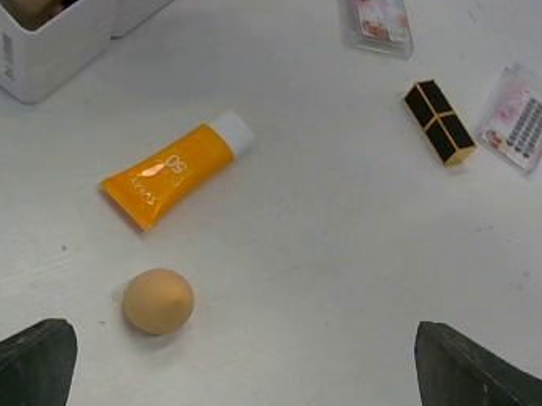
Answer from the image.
1. Between saying the orange tube is on the photo's right and saying it is on the photo's left, which is the mistake, the second or the first?
the first
2. Would you agree or disagree that, from the camera's view, the black-gold lipstick is not on the gripper's right?
disagree
3. Of two statements, 'the black-gold lipstick is left of the centre' and 'the black-gold lipstick is right of the centre', which is true, the second or the first?
the second
